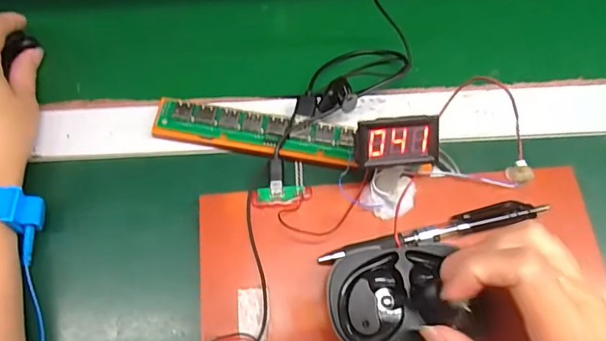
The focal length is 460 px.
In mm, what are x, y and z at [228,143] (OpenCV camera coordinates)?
(-54, -20, 327)

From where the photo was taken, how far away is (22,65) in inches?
13.37

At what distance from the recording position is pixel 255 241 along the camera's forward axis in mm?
299

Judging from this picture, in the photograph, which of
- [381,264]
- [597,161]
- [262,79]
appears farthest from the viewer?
[262,79]

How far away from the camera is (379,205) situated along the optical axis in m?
0.306

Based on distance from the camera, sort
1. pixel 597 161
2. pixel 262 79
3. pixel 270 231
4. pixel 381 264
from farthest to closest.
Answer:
pixel 262 79, pixel 597 161, pixel 270 231, pixel 381 264

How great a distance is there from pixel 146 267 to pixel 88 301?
0.042 m

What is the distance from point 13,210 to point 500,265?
28.1cm

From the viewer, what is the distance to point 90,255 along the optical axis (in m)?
0.306

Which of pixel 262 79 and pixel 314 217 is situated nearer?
pixel 314 217

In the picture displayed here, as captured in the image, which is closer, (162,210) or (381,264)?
(381,264)

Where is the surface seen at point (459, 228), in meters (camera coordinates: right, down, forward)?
(0.097, 0.036, 0.293)

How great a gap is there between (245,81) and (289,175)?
28.3 centimetres

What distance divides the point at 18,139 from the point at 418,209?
279mm

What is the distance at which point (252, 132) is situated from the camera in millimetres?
325

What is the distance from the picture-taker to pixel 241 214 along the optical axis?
305mm

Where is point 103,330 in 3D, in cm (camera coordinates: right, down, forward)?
(-12.9, 10.3, 28.9)

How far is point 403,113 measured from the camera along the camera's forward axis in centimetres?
35.4

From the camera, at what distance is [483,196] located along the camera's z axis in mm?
314

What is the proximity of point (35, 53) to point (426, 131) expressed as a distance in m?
0.301

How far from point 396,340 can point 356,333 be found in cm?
2.1

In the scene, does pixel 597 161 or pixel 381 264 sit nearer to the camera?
pixel 381 264
